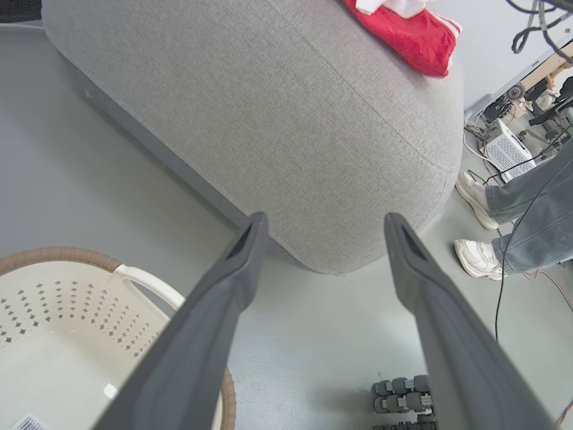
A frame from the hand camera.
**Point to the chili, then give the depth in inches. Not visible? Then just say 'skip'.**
skip

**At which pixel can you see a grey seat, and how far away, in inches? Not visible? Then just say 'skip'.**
(x=268, y=107), 11.4 inches

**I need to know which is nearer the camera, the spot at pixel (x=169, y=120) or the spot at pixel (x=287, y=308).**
The spot at pixel (x=169, y=120)

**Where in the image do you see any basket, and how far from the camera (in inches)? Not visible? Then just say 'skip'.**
(x=54, y=334), 12.6 inches

